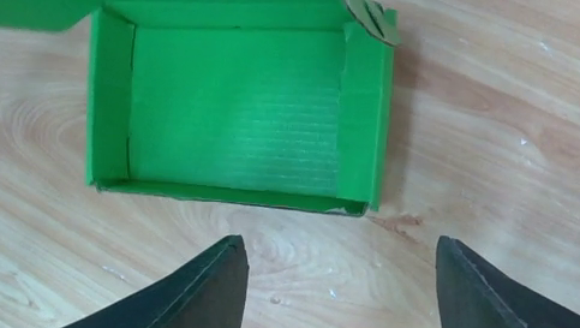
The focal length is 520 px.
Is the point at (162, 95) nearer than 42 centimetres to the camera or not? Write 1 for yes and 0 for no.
1
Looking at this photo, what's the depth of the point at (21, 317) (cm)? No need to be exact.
28 centimetres.
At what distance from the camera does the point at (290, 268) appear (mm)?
237 millimetres.
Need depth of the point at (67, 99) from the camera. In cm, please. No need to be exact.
27 centimetres.
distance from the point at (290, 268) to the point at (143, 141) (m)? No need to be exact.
0.09 metres.
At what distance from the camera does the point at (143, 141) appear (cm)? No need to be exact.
26 centimetres.
